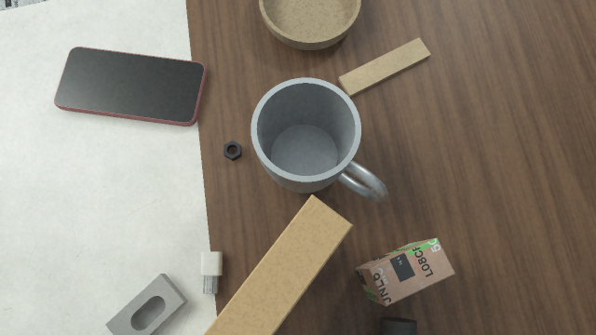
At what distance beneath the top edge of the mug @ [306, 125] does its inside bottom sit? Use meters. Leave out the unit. 0.077
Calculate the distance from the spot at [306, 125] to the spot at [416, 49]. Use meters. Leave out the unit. 0.141
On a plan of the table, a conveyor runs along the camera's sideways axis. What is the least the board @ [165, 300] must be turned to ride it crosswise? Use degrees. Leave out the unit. 45
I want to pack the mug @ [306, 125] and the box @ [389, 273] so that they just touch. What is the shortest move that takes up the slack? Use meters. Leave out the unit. 0.042
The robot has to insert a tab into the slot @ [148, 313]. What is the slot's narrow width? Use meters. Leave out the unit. 0.016
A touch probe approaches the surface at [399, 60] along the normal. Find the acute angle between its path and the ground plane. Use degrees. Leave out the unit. 90
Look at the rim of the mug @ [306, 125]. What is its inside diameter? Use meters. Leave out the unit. 0.076
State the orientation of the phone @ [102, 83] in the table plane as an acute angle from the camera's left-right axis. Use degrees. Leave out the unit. 8
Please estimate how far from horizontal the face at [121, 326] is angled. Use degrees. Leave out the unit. 0
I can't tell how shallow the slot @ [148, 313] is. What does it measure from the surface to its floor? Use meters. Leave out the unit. 0.011
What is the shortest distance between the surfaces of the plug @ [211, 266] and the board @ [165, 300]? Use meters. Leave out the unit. 0.016
